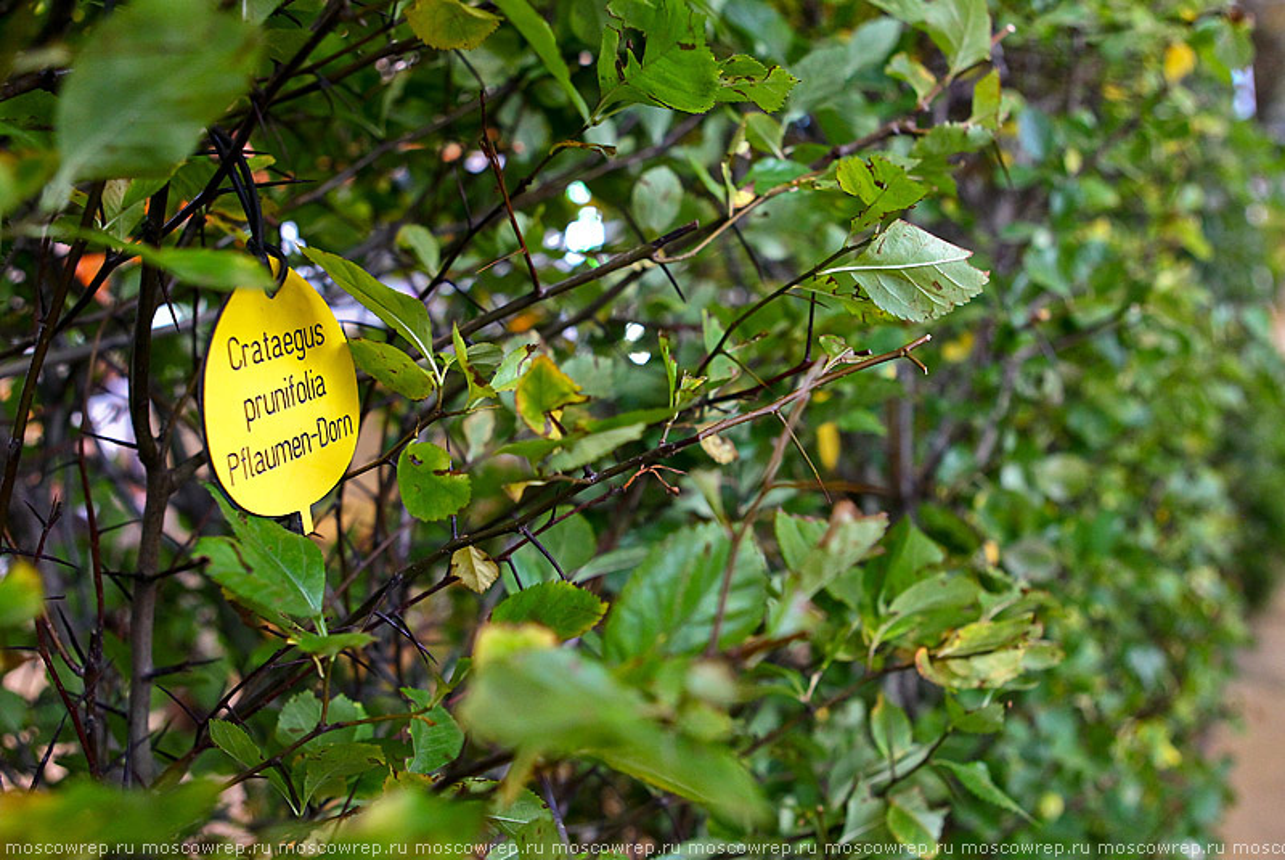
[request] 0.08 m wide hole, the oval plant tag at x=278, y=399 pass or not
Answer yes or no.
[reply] Yes
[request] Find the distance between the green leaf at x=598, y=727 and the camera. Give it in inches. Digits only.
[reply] 9.7
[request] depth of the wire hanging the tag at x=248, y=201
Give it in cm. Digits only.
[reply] 37.2
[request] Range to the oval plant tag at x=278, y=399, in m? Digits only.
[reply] 0.392
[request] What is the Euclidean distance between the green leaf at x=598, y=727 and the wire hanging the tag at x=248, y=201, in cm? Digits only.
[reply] 21.6
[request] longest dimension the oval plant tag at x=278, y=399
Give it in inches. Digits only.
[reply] 3.1
